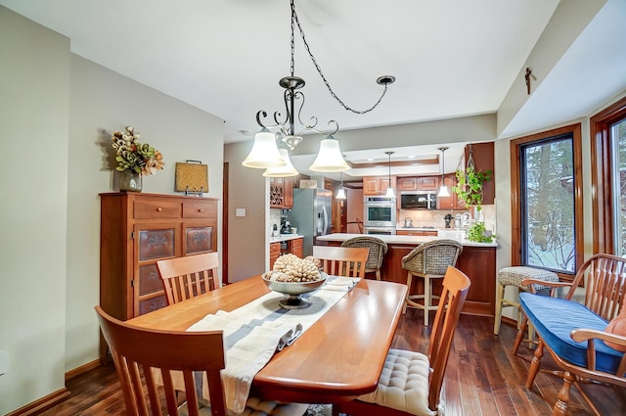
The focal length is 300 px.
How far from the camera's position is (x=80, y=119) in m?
2.26

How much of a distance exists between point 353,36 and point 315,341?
1.82 m

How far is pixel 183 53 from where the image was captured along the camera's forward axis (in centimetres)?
219

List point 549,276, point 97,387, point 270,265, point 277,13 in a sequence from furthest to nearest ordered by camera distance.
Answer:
1. point 270,265
2. point 549,276
3. point 97,387
4. point 277,13

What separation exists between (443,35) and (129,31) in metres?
2.02

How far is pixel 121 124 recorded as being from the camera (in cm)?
254

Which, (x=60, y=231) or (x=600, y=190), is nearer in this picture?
(x=60, y=231)

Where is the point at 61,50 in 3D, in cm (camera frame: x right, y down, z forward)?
(-167, -104, 199)

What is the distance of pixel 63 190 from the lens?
198cm

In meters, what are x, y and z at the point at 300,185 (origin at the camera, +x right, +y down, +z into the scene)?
(-0.25, -0.46, 6.20)

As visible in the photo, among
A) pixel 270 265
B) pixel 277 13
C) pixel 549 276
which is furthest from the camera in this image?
pixel 270 265

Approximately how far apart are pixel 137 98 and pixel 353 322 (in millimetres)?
2672

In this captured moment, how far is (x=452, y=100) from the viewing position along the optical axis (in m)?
3.01

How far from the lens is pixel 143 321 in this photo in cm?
131

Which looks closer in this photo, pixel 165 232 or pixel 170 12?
pixel 170 12

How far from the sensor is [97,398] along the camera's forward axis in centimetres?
196

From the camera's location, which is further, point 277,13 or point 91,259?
point 91,259

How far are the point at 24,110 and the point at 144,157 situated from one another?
2.49ft

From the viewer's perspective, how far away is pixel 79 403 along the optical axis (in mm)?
1913

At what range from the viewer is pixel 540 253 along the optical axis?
3098mm

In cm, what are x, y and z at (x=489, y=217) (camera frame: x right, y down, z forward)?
(220, 12, 374)

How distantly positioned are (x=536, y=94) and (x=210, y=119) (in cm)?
312

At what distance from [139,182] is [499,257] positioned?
12.3ft
